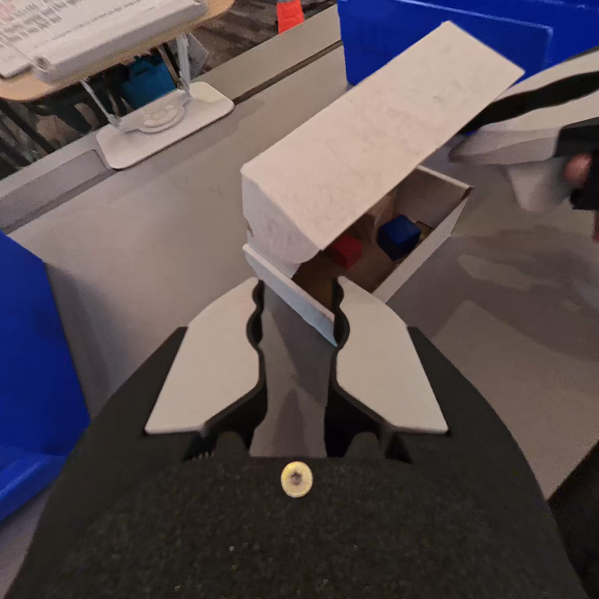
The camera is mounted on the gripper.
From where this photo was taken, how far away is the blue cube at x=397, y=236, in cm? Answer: 21.8 centimeters
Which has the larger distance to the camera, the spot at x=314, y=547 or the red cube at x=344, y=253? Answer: the red cube at x=344, y=253
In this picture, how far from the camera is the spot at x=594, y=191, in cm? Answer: 14.0 centimeters
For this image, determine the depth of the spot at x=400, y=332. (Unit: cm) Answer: 8.9 centimeters
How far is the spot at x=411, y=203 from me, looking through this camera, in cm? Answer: 24.1 centimeters
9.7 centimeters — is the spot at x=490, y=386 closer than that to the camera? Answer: no
